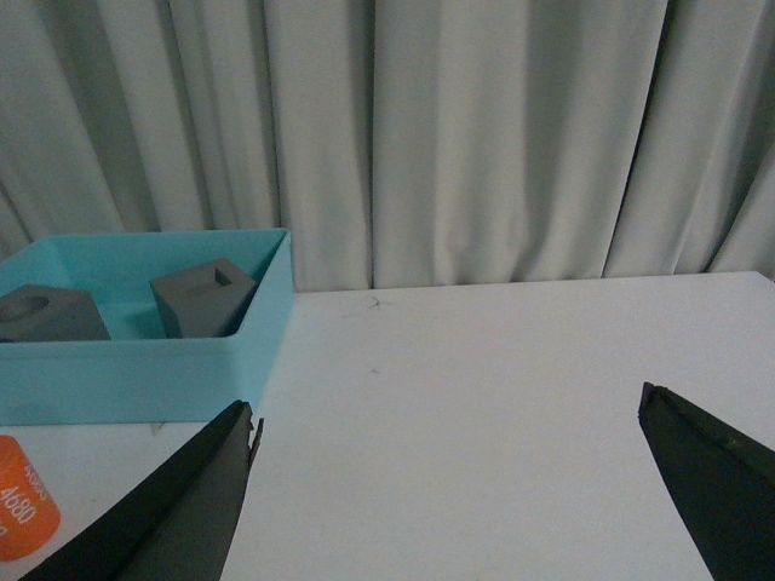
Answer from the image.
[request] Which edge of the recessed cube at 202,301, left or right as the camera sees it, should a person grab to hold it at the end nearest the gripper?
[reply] right
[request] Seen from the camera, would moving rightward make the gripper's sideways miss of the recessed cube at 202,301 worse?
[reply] yes
